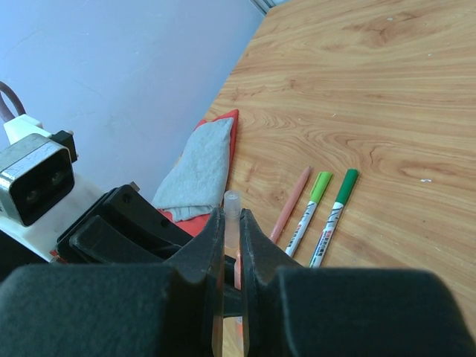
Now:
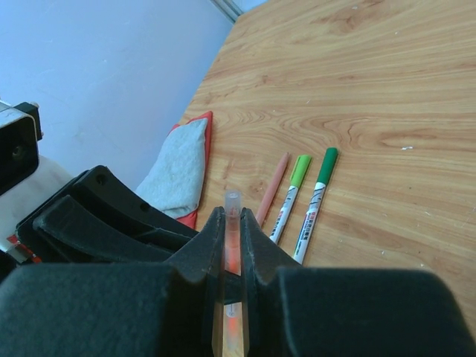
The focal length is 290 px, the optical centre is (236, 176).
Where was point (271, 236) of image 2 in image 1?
[289, 247]
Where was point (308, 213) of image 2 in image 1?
[324, 231]
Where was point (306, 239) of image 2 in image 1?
[320, 256]
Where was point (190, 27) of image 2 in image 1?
[221, 18]
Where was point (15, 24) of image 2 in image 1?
[56, 18]
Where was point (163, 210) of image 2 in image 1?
[188, 207]
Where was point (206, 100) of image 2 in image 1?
[233, 96]
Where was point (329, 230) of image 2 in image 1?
[343, 249]
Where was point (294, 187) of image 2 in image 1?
[314, 203]
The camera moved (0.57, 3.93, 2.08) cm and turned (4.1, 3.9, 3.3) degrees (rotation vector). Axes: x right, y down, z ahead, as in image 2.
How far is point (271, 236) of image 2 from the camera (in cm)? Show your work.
Match in image 1: (289, 247)
Lens distortion: small
With the camera's turn undone = (289, 247) rotated by (-4.1, -3.9, -3.3) degrees = (274, 266)
Parallax in y = 266 - 236 = 30 px
Pixels from centre = 266 - 176 = 90 px
Depth = (focal length * move down - pixels from centre * move ahead) / parallax = (290 * 3.93 - 90 * 2.08) / 30 = (1139.7 - 187.2) / 30 = 952.5 / 30 = 31.8 cm
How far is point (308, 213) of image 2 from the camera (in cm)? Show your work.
Match in image 1: (324, 231)
Lens distortion: small
With the camera's turn undone = (324, 231) rotated by (-4.1, -3.9, -3.3) degrees = (308, 247)
Parallax in y = 247 - 213 = 34 px
Pixels from centre = 247 - 176 = 71 px
Depth = (focal length * move down - pixels from centre * move ahead) / parallax = (290 * 3.93 - 71 * 2.08) / 34 = (1139.7 - 147.68) / 34 = 992.02 / 34 = 29.2 cm
